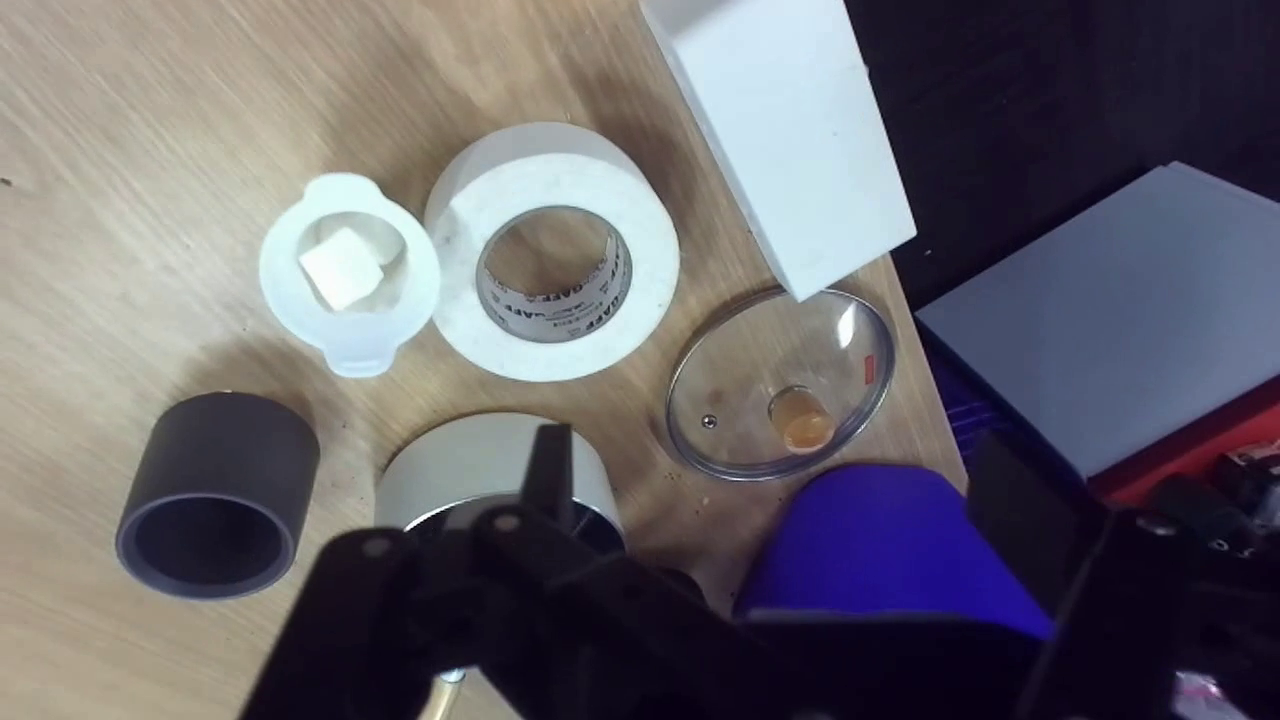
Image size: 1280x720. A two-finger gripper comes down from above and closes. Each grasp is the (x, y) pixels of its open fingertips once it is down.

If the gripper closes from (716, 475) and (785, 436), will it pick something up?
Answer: No

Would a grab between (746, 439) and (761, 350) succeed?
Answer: No

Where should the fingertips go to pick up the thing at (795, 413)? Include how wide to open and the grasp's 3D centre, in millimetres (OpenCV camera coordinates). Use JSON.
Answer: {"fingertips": [[757, 426], [829, 386]], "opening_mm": 56, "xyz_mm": [104, 29, 500]}

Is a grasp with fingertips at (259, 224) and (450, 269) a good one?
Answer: Yes

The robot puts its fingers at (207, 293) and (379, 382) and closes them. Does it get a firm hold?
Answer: No

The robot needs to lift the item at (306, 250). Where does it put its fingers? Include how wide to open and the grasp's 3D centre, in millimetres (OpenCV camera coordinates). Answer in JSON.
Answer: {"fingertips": [[259, 219], [451, 270]], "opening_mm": 90, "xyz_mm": [-138, -58, 362]}

